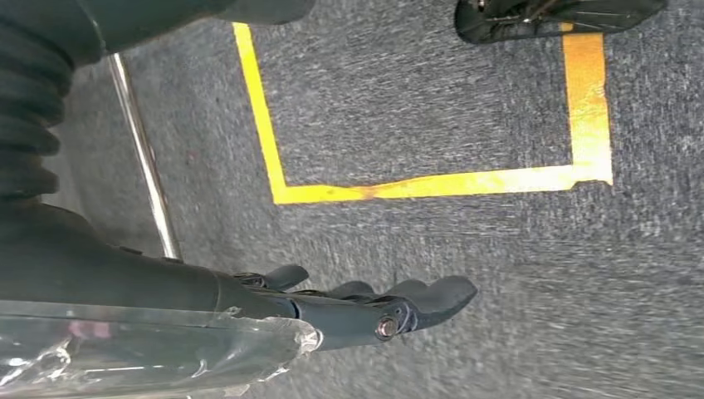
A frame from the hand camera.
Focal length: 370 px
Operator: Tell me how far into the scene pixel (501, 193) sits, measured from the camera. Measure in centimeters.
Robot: 25.1 cm.
